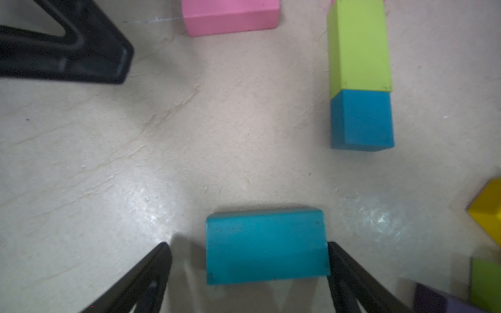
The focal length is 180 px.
Depth of the long rectangular building block at (x=359, y=56) from the viewer?
[A] 4.8 centimetres
[B] 10.5 centimetres
[C] 1.0 centimetres
[D] 2.2 centimetres
-> B
Depth to the small teal block at (x=268, y=245), please.
[A] 8.9 centimetres
[B] 6.2 centimetres
-> A
How far is the small teal block at (x=268, y=245) away from the long rectangular building block at (x=359, y=56)?
[A] 16.3 centimetres
[B] 11.3 centimetres
-> B
Camera distance of the pink block at (x=211, y=16)?
[A] 15.4 centimetres
[B] 10.9 centimetres
-> B
